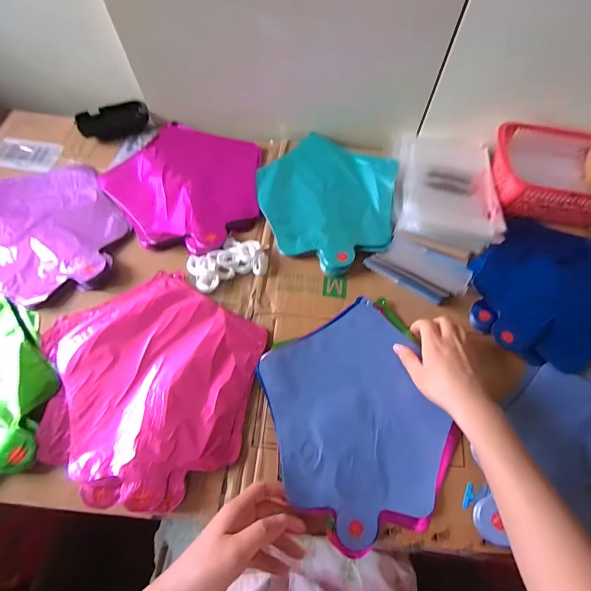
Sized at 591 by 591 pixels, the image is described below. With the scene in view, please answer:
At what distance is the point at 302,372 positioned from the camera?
428 mm

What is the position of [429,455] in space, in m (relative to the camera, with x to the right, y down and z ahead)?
(0.156, 0.185, 0.388)

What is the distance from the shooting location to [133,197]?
0.546 meters

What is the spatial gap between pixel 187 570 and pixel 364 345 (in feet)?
0.951

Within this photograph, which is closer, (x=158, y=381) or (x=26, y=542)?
(x=158, y=381)

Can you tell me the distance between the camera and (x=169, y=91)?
0.552 metres

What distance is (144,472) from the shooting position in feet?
1.211

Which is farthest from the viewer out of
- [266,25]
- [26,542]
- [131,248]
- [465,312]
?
[26,542]

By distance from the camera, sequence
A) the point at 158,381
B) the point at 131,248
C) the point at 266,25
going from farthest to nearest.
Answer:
the point at 266,25, the point at 131,248, the point at 158,381

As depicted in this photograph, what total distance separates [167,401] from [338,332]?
0.728 feet

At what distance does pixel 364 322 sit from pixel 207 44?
0.472 metres

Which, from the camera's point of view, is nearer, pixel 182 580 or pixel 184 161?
pixel 182 580

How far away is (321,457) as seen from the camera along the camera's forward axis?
378 mm

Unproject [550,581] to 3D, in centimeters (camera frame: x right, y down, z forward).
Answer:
(21.6, 24.2, 27.5)

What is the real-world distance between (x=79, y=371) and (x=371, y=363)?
1.164 feet

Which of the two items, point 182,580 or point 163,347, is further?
point 163,347

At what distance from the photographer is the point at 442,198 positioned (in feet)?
1.726

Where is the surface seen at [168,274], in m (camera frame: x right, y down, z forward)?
(-0.174, -0.028, 0.490)

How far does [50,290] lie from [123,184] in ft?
0.647

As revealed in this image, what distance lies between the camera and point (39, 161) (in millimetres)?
603

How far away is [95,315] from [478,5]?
72.4 cm

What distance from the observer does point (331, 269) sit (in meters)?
0.486

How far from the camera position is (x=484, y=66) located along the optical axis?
0.593 m
